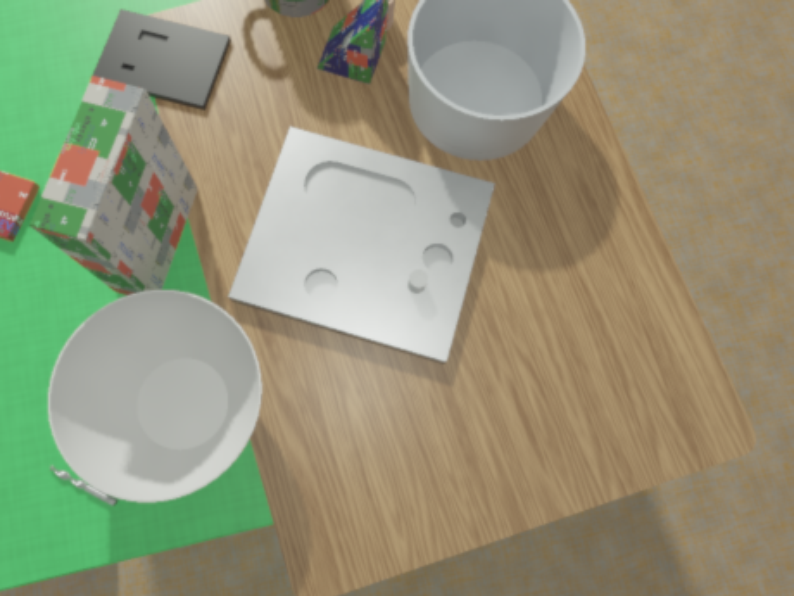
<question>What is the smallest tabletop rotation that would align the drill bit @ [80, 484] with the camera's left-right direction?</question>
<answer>about 26°</answer>
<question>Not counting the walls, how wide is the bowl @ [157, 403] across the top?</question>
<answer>about 16.2 centimeters</answer>
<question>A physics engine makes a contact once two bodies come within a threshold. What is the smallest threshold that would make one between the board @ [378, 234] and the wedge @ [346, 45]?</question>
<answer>about 7.9 centimeters</answer>
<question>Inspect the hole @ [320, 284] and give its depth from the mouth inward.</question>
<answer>about 1.0 centimeters</answer>
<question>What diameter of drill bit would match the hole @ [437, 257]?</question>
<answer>about 2.9 centimeters</answer>
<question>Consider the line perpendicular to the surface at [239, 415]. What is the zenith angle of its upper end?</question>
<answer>about 56°</answer>
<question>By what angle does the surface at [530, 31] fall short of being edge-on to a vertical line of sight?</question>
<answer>about 6°</answer>
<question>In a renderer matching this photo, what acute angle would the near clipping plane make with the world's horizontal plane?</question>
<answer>about 17°</answer>
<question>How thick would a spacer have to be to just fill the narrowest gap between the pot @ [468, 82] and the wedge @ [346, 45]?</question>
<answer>about 3.1 centimeters</answer>
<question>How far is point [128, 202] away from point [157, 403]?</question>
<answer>about 18.4 centimeters</answer>
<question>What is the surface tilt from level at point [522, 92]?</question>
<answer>about 0°</answer>
